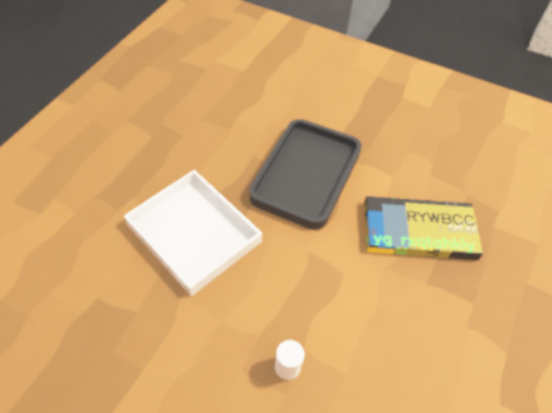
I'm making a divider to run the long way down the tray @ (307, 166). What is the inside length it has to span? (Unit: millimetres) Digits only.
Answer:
104
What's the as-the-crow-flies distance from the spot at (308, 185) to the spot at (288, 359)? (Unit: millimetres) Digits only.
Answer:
179
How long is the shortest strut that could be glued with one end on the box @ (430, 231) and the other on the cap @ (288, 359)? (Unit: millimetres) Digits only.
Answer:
115
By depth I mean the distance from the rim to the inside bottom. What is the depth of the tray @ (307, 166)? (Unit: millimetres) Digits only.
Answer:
8
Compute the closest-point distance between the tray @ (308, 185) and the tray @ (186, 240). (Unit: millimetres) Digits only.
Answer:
21
